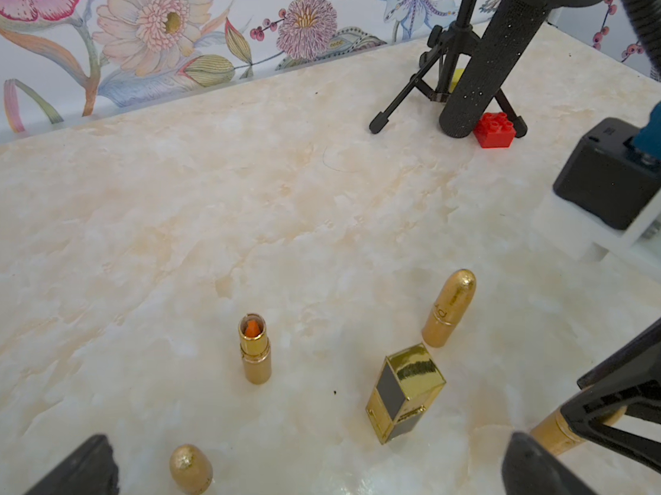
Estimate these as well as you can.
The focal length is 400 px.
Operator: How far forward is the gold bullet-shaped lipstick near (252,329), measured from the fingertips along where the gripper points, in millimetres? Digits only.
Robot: 123
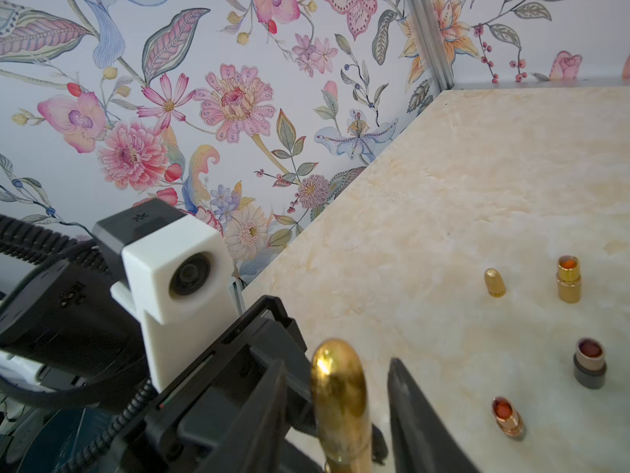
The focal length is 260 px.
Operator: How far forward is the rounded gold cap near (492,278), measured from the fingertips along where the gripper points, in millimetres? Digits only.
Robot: 186
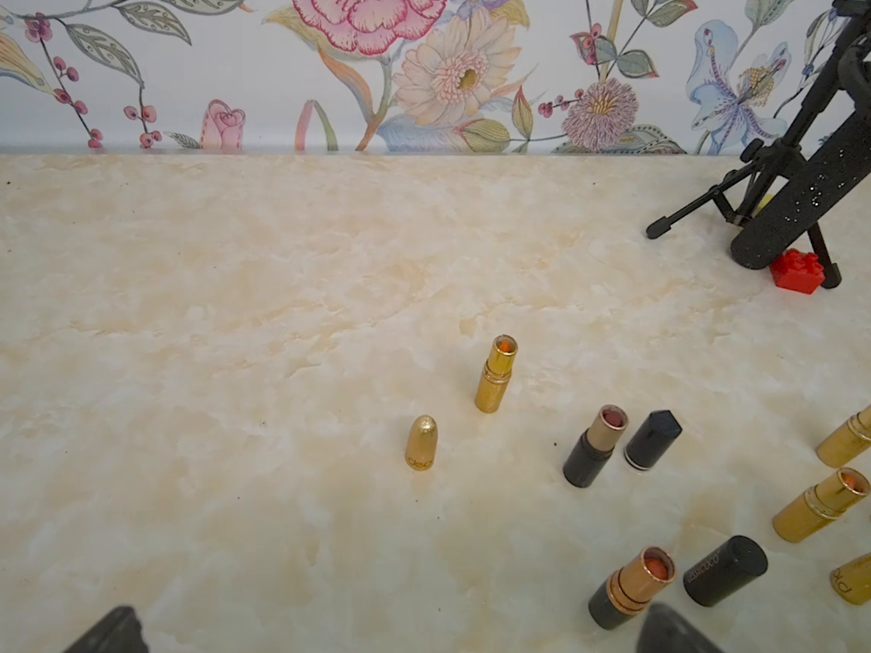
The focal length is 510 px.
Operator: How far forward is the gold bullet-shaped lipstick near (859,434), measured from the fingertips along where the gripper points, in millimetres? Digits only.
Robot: 214
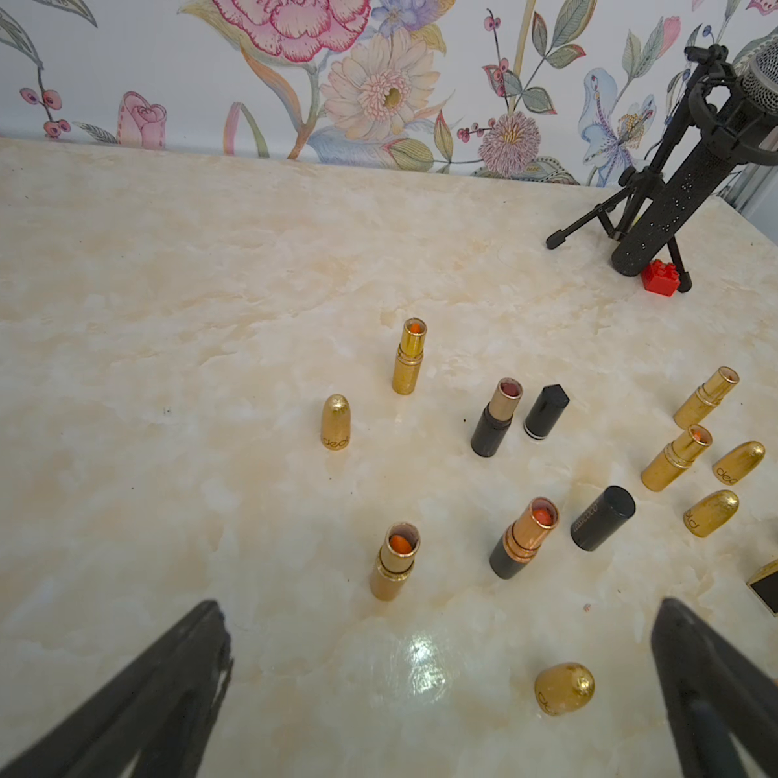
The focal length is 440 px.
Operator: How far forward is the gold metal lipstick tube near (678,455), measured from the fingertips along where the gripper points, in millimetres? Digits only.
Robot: 184
